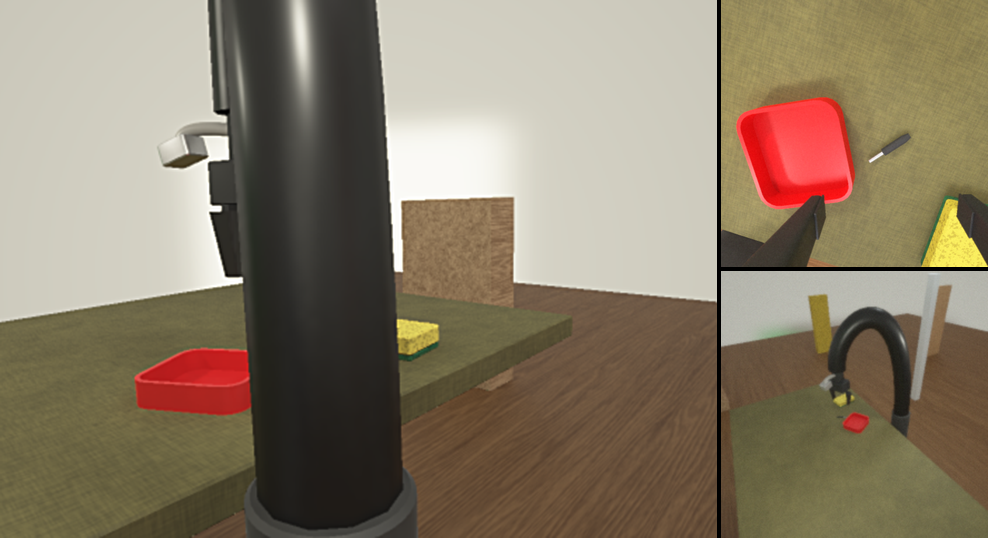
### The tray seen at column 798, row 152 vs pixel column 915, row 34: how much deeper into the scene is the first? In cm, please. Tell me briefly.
4 cm, approximately.

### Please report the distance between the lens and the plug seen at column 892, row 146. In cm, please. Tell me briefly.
21 cm from the camera.

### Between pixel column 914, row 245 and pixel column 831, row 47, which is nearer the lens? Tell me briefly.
Pixel column 831, row 47.

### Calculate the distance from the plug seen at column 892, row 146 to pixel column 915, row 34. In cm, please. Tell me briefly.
Straight line: 11 cm.

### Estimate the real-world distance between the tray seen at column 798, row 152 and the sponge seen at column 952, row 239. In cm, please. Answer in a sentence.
I'd say 19 cm.

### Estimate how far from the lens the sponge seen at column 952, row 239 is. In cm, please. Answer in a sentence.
I'd estimate 21 cm.

